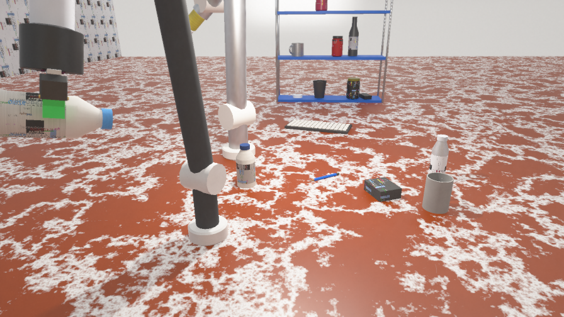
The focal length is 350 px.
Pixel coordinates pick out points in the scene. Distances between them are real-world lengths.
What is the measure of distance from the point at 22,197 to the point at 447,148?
4.176 feet

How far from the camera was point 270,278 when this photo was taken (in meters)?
0.698

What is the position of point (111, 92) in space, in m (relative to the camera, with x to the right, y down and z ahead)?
(-1.270, -0.489, 2.624)

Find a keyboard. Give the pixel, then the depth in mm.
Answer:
[319,126], 1662 mm

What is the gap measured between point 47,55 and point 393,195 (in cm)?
86.1

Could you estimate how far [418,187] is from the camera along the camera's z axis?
42.44 inches

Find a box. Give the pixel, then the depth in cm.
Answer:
[383,189], 99.3 cm

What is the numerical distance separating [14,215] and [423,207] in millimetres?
1092

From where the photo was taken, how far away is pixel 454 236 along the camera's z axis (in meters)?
0.829

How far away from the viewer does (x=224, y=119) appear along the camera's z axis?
4.193ft

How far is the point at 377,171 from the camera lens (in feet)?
3.934

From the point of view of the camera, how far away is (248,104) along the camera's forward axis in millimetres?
1295

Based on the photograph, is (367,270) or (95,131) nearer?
(367,270)

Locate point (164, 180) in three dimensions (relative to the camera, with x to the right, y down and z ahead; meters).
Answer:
(-0.378, 0.072, 1.137)

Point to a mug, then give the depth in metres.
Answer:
(437,192), 0.911 metres

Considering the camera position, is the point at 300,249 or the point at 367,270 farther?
the point at 300,249

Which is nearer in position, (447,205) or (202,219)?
(202,219)

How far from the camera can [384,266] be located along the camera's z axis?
28.74 inches

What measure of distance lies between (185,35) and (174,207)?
19.93 inches

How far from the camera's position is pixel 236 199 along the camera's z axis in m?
1.012

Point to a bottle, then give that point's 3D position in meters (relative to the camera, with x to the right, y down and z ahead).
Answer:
(439, 155), at (0.483, -0.009, 1.082)
